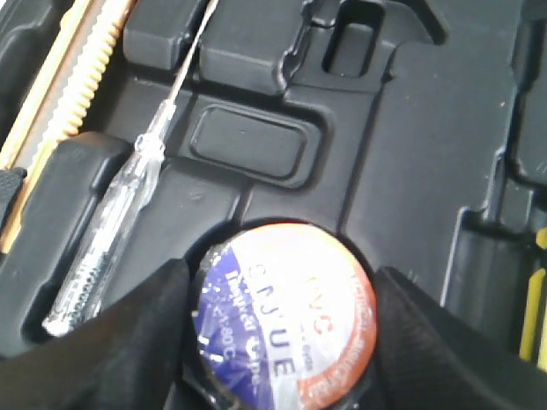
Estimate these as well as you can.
Operator: How distant is the surface at (x=328, y=214) from the surface at (x=281, y=215)? [mm] A rough figure will do. Spell it out.
Robot: fifteen millimetres
Operator: What's the camera's distance to the surface at (x=134, y=275)? [mm] A rough figure will do. Spell it out.
Robot: one hundred thirty-six millimetres
Operator: If you measured straight from the surface at (x=233, y=294) to the surface at (x=341, y=156) with a ruler, what would you get? [mm] A rough figure will do. Spell it out.
Robot: sixty-one millimetres
Operator: What's the as-the-crow-flies distance from the surface at (x=426, y=26) to the surface at (x=134, y=275)? [mm] A rough figure will do. Spell it out.
Robot: one hundred thirty-four millimetres
Operator: Checking: how far is the surface at (x=328, y=214) from my camera right now? [mm] A rough figure will do. Spell it out.
Robot: one hundred thirty-eight millimetres
Operator: Depth reading at the surface at (x=23, y=176)? [mm] A rough figure will do. Spell it out.
Robot: one hundred forty-nine millimetres
Operator: ok so the surface at (x=233, y=294) and the surface at (x=426, y=26), which one is further away from the camera in this shot
Robot: the surface at (x=426, y=26)
Operator: depth from camera for the surface at (x=281, y=215)
[mm] A rough figure will do. Spell it out.
Robot: one hundred thirty-nine millimetres
